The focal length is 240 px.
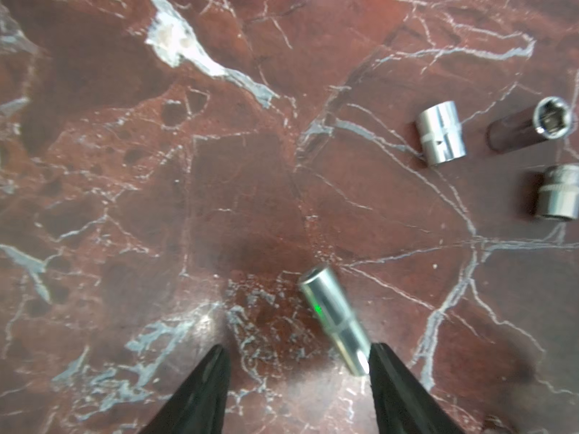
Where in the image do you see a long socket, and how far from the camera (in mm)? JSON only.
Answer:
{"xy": [333, 319], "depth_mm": 100}

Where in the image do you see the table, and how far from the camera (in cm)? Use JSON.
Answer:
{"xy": [102, 195], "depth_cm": 10.9}

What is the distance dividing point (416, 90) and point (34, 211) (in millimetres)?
177

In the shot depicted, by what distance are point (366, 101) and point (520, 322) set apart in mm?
117

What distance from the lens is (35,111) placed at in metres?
0.111

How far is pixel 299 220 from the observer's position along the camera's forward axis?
10.8cm

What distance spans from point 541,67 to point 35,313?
0.251 meters

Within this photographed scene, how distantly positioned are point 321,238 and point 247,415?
77 mm

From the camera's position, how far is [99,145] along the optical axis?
4.34 inches

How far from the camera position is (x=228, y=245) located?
0.107m

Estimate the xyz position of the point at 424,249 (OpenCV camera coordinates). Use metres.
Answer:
(0.061, 0.014, 0.107)

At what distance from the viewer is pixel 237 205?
0.355ft

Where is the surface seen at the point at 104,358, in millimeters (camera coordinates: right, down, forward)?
(-78, 56, 106)

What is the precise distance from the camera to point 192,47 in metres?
0.112

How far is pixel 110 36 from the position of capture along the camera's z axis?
0.112 meters

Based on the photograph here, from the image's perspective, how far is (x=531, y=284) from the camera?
4.18 inches
